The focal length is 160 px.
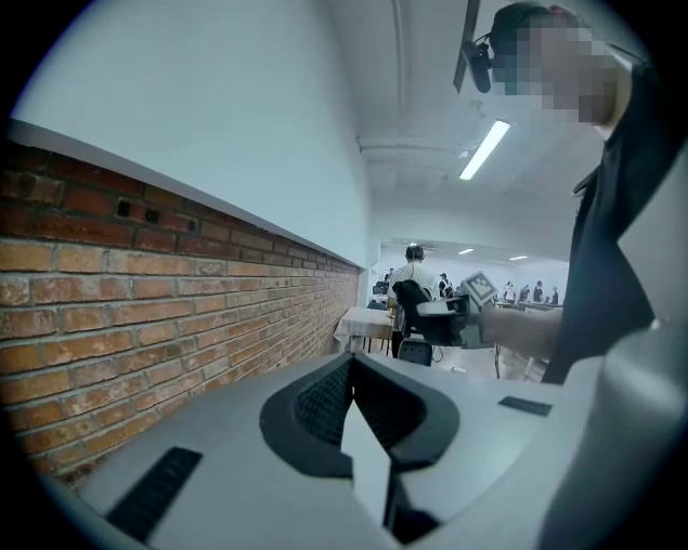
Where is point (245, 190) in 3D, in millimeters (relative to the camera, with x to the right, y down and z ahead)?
(-270, -234, 383)

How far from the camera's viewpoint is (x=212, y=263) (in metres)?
0.446

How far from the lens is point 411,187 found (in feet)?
9.901

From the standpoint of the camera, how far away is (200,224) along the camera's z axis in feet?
1.273

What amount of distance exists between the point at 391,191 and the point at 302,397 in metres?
3.692

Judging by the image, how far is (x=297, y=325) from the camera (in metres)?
1.022

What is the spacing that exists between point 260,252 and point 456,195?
3719mm

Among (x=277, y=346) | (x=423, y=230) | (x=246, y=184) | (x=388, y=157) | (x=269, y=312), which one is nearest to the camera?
(x=246, y=184)

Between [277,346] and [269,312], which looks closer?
[269,312]

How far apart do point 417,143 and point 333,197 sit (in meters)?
1.420

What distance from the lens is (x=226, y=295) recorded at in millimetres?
508

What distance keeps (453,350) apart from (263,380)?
3.918 meters

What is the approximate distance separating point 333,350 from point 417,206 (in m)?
3.031

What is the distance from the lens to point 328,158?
34.93 inches

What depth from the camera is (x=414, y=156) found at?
198.1cm

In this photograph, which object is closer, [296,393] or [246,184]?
[296,393]

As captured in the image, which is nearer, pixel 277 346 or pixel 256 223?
pixel 256 223

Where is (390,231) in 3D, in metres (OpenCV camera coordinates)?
(0.930, -0.881, 3.161)

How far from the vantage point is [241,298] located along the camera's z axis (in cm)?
57.4

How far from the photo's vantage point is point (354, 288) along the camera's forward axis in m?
2.903

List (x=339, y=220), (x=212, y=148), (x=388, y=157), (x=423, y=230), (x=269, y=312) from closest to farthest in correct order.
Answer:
(x=212, y=148), (x=269, y=312), (x=339, y=220), (x=388, y=157), (x=423, y=230)

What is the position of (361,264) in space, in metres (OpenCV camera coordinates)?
(0.268, -0.160, 2.527)

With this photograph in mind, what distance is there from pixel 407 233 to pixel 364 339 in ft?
7.274
